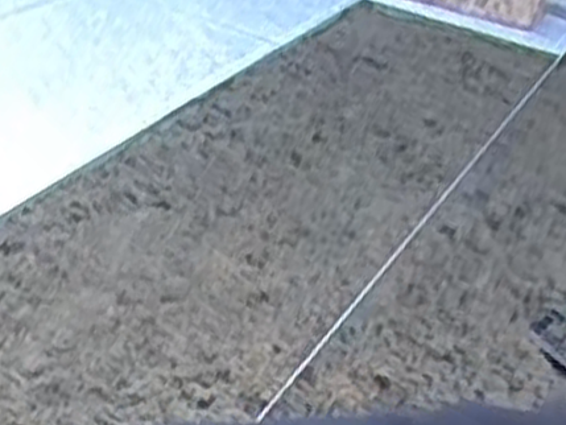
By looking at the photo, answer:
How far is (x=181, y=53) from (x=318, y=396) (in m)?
0.58

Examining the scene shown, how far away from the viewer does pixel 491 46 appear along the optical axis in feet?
5.01

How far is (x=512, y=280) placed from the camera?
1.13 meters

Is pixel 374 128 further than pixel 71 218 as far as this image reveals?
Yes

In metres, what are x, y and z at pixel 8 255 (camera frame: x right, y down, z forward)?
(-0.228, 0.036, 0.859)

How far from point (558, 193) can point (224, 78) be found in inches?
16.76

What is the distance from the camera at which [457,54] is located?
1.47 m

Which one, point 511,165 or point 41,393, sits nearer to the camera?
point 41,393

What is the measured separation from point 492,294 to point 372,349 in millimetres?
229

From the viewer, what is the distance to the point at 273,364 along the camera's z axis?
80.9 centimetres

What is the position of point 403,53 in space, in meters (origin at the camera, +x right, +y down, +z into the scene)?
(0.160, -0.214, 1.440)

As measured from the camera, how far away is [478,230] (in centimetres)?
112.8

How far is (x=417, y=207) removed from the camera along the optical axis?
1.10m

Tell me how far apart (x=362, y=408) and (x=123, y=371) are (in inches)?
8.12

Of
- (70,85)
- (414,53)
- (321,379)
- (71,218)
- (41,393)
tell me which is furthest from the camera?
(414,53)

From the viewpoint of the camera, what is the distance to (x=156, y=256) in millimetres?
906

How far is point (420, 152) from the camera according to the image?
1.16 m

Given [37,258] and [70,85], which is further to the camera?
[70,85]

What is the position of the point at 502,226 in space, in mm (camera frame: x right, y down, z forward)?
(237, 15, 1190)

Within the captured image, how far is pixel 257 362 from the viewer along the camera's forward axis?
31.71 inches

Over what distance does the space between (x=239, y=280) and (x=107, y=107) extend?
342 millimetres

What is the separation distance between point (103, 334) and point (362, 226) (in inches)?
12.41

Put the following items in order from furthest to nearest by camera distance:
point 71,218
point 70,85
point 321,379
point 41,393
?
point 70,85
point 71,218
point 321,379
point 41,393
